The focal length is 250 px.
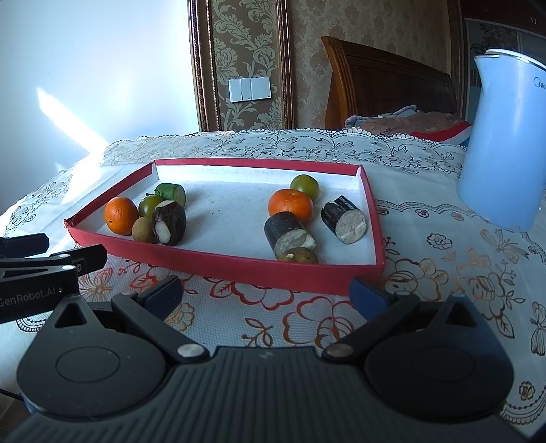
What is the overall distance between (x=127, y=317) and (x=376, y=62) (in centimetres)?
150.2

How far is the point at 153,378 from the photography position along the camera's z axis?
1.58 inches

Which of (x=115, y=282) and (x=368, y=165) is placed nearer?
(x=115, y=282)

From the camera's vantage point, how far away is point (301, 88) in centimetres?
104.5

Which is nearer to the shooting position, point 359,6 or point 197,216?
point 197,216

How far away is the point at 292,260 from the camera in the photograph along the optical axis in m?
0.18

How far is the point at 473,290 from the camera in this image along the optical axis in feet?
0.51

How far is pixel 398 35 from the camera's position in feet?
3.95

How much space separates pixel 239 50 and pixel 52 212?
807 mm

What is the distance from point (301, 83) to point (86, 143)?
0.93 m

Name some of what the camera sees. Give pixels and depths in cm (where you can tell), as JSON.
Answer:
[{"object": "longan", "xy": [298, 256], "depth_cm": 18.0}, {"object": "green tomato", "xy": [304, 186], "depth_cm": 27.0}, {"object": "tray", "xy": [239, 269], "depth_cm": 18.1}, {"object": "pale blue kettle", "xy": [505, 143]}]

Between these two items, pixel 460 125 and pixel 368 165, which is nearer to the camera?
pixel 368 165

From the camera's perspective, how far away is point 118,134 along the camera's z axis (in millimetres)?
777

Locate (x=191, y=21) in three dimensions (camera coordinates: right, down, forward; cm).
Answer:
(-25.2, -65.7, 64.4)

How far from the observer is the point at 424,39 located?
135.8 cm

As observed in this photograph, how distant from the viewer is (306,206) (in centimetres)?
23.5

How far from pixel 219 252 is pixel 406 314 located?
185mm

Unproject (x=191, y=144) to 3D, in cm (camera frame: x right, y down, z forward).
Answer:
(-17.1, -16.4, 55.3)
